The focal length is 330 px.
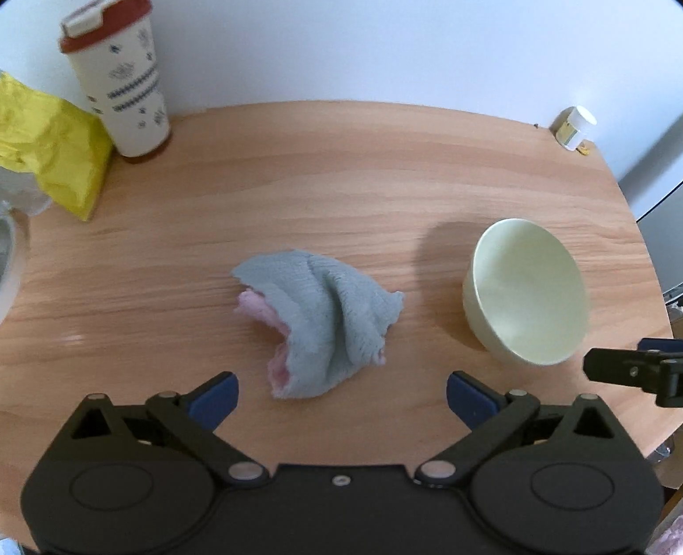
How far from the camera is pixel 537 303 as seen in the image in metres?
0.26

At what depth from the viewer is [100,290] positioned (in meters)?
0.26

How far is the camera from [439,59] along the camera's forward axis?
12.60 inches

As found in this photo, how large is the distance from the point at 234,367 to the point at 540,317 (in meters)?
0.27

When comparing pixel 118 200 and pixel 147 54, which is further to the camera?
pixel 118 200

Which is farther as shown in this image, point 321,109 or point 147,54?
point 321,109

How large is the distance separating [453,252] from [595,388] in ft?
0.74

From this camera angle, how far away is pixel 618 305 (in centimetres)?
32.1

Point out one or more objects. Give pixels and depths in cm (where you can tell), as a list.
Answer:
- red lid (126,16)
- crumpled yellow bag (48,147)
- pale green bowl (528,292): 27.0 cm
- small white jar (575,127): 37.0 cm

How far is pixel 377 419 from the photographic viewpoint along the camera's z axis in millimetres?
245

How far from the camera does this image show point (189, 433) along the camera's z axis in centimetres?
7.0

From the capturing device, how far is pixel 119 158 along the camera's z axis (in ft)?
1.02

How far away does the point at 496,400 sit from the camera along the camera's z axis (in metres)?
0.10

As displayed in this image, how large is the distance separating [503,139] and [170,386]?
19.44 inches

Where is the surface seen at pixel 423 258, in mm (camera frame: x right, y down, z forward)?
(78, -19, 308)

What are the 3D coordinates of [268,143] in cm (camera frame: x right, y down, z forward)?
(-8.1, -15.2, 34.2)

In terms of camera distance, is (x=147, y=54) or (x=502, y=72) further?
(x=502, y=72)

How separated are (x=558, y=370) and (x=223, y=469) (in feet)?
1.09
